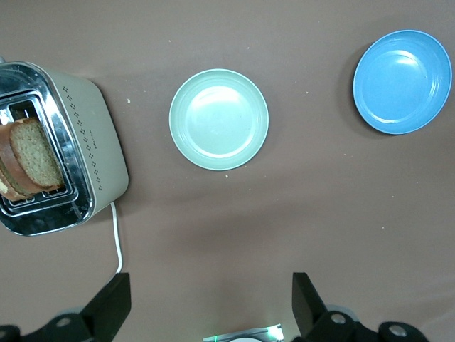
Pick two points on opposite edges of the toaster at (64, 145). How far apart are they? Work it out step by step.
True span ≈ 24.2 cm
Edges: (64, 73), (64, 229)
Span in pixels = 229 - 73 = 156 px
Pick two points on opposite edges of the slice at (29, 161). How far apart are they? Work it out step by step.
True span ≈ 9.7 cm
Edges: (13, 122), (41, 190)
Span in pixels = √((41 - 13)² + (190 - 122)²) = 74 px
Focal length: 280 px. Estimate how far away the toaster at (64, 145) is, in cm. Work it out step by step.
Distance = focal length × true span / span in pixels = 280 × 24.2 / 156 = 43.4 cm
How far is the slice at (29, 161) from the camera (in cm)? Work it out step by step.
Distance = focal length × true span / span in pixels = 280 × 9.7 / 74 = 36.7 cm
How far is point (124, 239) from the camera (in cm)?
61.8
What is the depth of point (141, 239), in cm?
61.9
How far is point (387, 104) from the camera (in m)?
0.565
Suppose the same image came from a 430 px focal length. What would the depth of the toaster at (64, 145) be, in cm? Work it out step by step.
Distance = focal length × true span / span in pixels = 430 × 24.2 / 156 = 66.7 cm
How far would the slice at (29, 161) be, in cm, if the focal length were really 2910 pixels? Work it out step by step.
Distance = focal length × true span / span in pixels = 2910 × 9.7 / 74 = 381.4 cm
